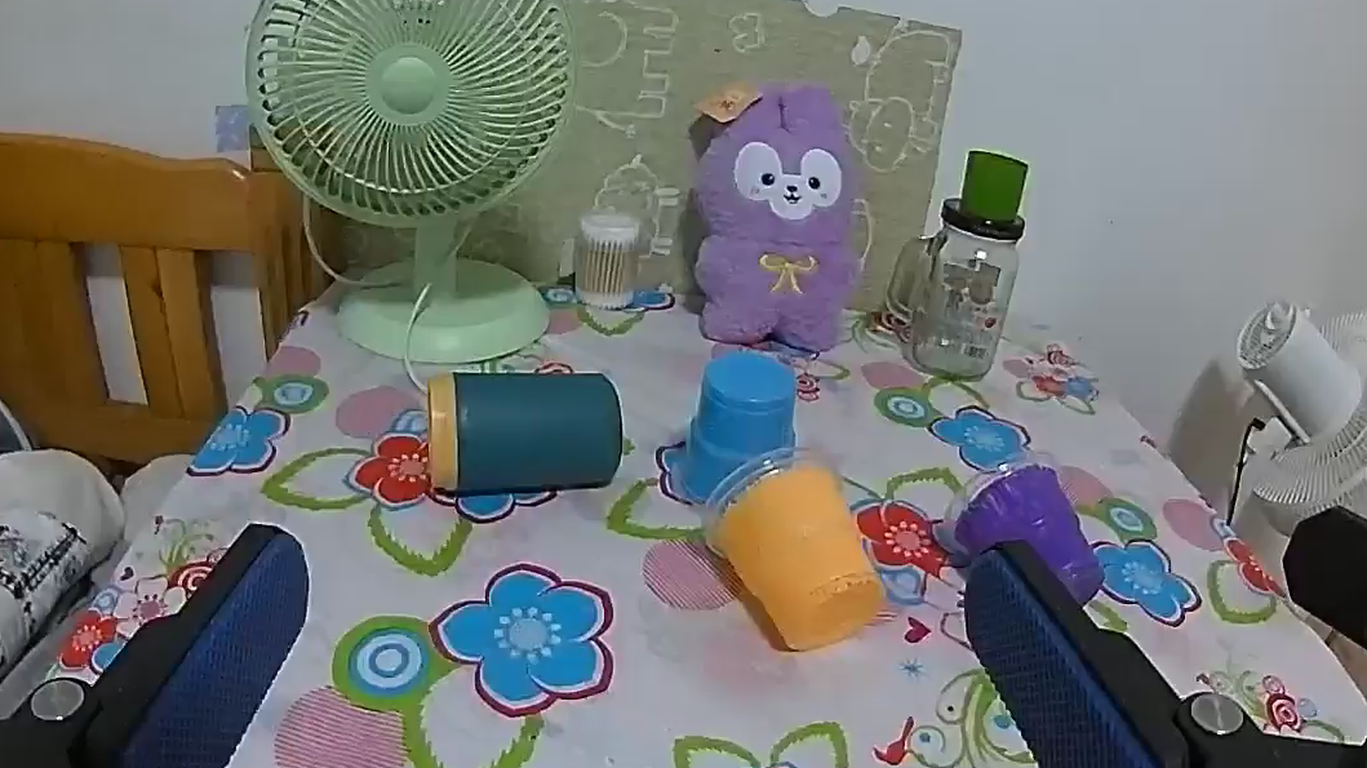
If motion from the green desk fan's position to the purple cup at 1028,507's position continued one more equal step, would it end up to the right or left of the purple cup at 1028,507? right
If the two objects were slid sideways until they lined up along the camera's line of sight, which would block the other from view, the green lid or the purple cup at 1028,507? the purple cup
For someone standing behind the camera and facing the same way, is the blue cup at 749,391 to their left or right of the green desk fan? right
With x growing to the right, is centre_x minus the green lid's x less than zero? yes
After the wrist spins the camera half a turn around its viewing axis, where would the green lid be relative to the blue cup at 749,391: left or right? left
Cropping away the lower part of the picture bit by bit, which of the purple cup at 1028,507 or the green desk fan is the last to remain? the green desk fan
